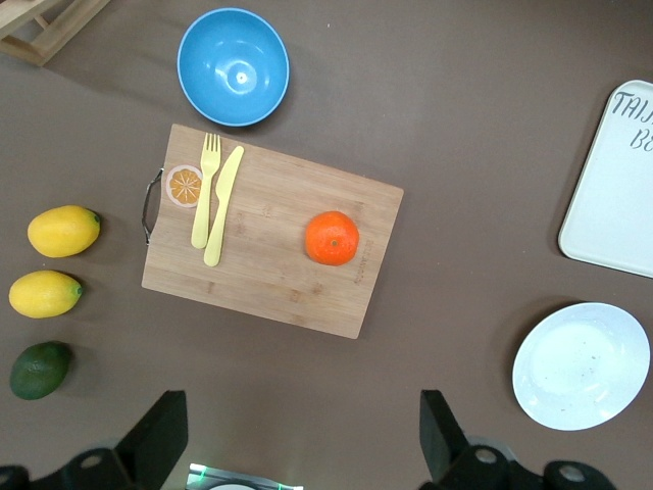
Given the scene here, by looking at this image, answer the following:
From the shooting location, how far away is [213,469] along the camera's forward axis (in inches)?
25.94

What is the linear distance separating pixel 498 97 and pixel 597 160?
180mm

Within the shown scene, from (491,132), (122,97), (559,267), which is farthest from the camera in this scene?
(559,267)

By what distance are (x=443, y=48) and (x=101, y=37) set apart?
45.6cm

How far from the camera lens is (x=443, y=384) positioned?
2.125 feet

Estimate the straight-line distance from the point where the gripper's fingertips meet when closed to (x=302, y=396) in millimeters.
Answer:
506

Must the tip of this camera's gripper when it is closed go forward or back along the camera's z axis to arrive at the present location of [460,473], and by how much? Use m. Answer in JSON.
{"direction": "back", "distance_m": 0.067}

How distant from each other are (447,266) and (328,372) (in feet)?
0.821

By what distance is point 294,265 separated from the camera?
57.9cm

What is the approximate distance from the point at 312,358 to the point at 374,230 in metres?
0.226

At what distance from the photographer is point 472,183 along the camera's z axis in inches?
22.86

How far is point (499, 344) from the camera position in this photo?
63.8cm

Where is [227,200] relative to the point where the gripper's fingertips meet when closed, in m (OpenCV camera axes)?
(-0.133, -0.130, 0.386)

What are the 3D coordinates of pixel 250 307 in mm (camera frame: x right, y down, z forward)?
(-118, 87, 591)

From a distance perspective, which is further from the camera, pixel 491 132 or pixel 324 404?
pixel 324 404

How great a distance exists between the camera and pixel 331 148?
0.560 m

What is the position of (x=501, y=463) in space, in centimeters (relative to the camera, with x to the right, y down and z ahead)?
(4.4, 5.5, 10.1)

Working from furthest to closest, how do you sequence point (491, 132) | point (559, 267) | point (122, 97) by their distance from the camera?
point (559, 267) > point (491, 132) > point (122, 97)

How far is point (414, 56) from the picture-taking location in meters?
0.540

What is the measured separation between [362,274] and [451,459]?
1.561 ft

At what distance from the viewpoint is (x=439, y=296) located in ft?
2.016

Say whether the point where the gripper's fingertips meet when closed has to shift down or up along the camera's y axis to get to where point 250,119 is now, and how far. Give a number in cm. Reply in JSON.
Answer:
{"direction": "up", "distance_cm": 22.8}

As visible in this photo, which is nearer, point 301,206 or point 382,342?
point 301,206

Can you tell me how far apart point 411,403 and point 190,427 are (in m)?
0.364

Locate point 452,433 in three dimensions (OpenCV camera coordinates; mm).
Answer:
(36, 55, 117)

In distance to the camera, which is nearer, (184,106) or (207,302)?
(184,106)

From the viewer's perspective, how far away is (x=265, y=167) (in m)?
0.546
